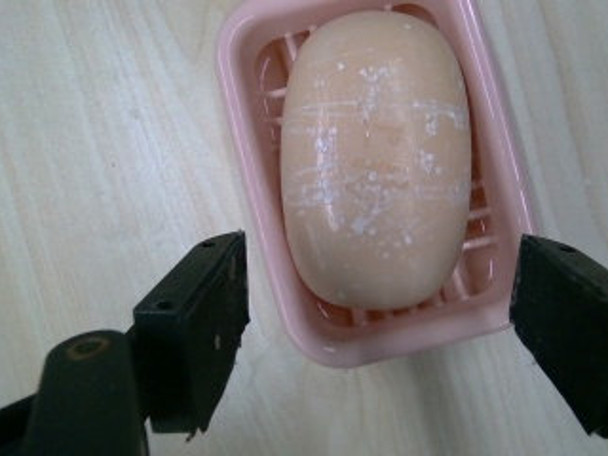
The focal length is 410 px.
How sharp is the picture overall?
Slightly soft and grainy, but clear enough.
Estimate depth: the pink slotted soap dish at (246, 65). Measure in millimeters. Use a full sentence.
In this image, the depth of the pink slotted soap dish at (246, 65) is roughly 130 mm.
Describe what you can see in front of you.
A pink plastic dish with a slotted bottom sits on a pale wood-grain surface, holding a smooth, rounded, peach-coloured bar that looks like soap. The bar has white flecks and faint streaks across its top. Two black gripper fingers reach in from the lower left and the right edge.
Tell which is farther away: the spot at pixel (299, 339) or the spot at pixel (27, 278). Use a full sentence.
Between the spot at pixel (27, 278) and the spot at pixel (299, 339), the one that lies farther from the camera is the spot at pixel (27, 278).
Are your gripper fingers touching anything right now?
No, they aren't gripping anything.
